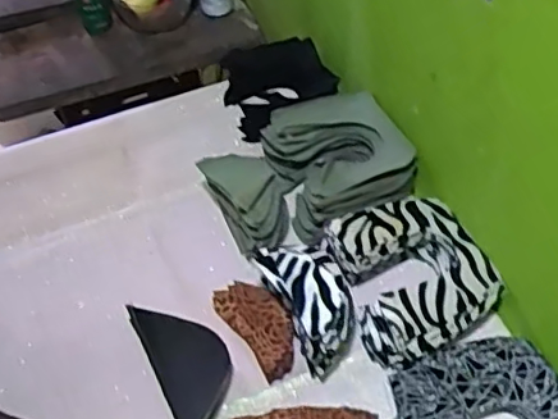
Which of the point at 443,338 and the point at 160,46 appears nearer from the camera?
the point at 443,338

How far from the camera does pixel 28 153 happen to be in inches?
35.26

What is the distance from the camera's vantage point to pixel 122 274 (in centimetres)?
77.2

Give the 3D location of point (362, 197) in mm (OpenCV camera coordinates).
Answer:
(88, -12, 761)

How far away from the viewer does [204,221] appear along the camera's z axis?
2.685ft

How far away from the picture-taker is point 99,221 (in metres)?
0.844

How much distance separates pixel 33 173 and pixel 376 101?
1.381 feet

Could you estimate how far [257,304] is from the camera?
2.383ft

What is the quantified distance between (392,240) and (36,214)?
0.427m

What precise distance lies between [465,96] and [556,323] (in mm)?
224

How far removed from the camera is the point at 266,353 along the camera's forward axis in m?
0.694

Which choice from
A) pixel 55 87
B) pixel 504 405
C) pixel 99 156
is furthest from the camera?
pixel 55 87

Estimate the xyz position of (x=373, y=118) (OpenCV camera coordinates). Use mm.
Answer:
(109, -105, 835)

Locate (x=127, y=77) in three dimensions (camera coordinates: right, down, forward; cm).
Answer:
(-22.0, -19.1, 104.5)

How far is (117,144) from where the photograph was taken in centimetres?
90.0

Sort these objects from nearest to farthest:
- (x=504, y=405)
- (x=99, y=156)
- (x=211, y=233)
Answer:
(x=504, y=405)
(x=211, y=233)
(x=99, y=156)

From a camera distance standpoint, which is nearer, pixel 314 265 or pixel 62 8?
pixel 314 265

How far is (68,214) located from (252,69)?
0.990 ft

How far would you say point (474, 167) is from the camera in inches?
27.74

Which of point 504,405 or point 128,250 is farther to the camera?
point 128,250

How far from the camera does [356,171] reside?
780mm

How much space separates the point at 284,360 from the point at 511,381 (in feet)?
0.683

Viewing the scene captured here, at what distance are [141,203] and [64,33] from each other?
13.81 inches
